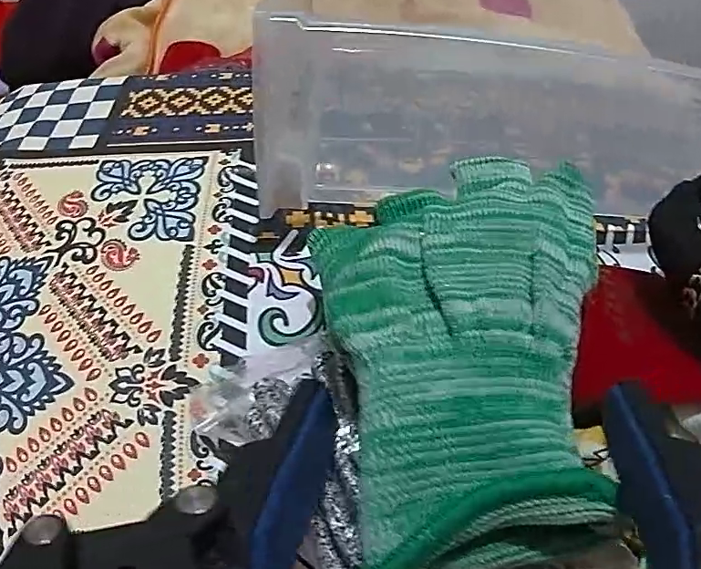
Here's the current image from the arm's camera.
Compare the spot at pixel column 85, row 264 with the spot at pixel column 653, row 382: which one is closer to the camera?
The spot at pixel column 653, row 382.
Is the spot at pixel column 96, row 264 farther from the camera than the spot at pixel column 536, row 347, or is it the other way around?
The spot at pixel column 96, row 264.
Estimate how far from the lens the spot at pixel column 561, row 187 is.
140 mm.
